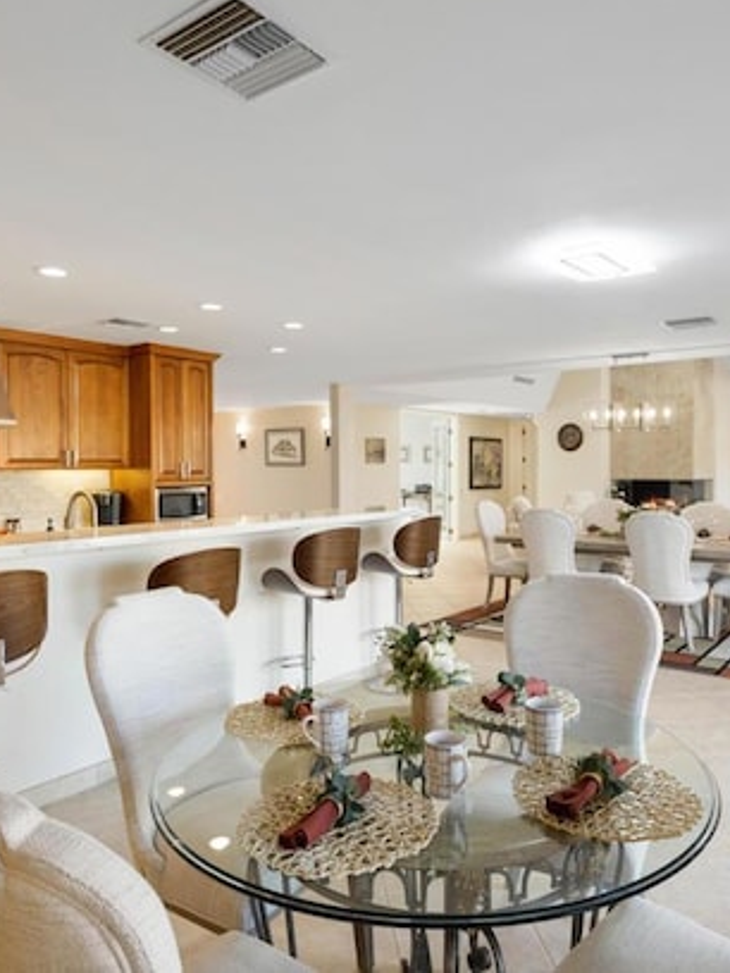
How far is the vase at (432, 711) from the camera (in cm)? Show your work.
Edge pixels: (429, 690), (429, 732)
Actual size ≈ 10.1 cm
Size in the image = 732 − 690 = 42 px
Focal length ≈ 760 px
Depth = focal length × actual size / size in the image = 760 × 10.1 / 42 = 182.8 cm
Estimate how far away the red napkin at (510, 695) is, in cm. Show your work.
Edge pixels: (483, 707), (543, 680)
Actual size ≈ 17.0 cm
Size in the image = √((543 − 483)² + (707 − 680)²) = 66 px
Depth = focal length × actual size / size in the image = 760 × 17.0 / 66 = 195.8 cm
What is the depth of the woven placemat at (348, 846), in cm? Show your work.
Edge pixels: (239, 834), (438, 826)
Actual size ≈ 35.8 cm
Size in the image = √((438 − 239)² + (834 − 826)²) = 199 px
Depth = focal length × actual size / size in the image = 760 × 35.8 / 199 = 136.7 cm
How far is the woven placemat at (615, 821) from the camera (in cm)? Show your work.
Edge pixels: (513, 795), (703, 810)
Actual size ≈ 37.0 cm
Size in the image = √((703 − 513)² + (810 − 795)²) = 191 px
Depth = focal length × actual size / size in the image = 760 × 37.0 / 191 = 147.2 cm
